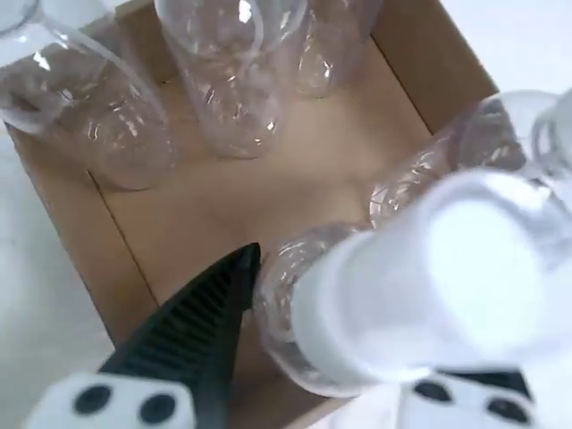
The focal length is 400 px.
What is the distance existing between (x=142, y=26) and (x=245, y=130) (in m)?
0.057

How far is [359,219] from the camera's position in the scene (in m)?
0.195

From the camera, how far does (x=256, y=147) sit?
18.6cm

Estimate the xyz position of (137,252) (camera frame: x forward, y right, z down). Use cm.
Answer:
(18.4, -7.2, 1.7)

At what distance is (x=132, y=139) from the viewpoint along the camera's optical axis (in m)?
0.148

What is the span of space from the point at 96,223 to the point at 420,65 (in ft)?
0.522

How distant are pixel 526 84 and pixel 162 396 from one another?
231 millimetres

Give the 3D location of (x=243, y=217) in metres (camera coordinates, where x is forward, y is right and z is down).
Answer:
(0.191, -0.024, 0.001)

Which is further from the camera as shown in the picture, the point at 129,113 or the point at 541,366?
the point at 541,366

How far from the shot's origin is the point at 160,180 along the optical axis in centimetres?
18.8

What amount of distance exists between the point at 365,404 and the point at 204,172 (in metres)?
0.130

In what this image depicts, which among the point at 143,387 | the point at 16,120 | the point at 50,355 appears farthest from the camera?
the point at 50,355

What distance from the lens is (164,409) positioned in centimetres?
7.3

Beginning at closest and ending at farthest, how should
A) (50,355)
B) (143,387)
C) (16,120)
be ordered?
(143,387) < (16,120) < (50,355)

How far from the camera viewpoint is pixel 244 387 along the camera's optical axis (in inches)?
6.91

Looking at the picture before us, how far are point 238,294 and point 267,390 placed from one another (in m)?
0.074

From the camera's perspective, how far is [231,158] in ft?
0.645

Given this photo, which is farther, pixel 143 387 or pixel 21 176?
pixel 21 176

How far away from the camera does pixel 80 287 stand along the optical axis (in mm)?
181

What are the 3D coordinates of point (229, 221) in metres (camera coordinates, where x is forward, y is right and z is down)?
(0.191, -0.031, 0.003)

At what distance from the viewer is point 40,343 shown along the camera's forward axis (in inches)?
6.91

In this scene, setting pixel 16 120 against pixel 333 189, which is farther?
pixel 333 189

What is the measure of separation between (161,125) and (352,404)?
14.5cm
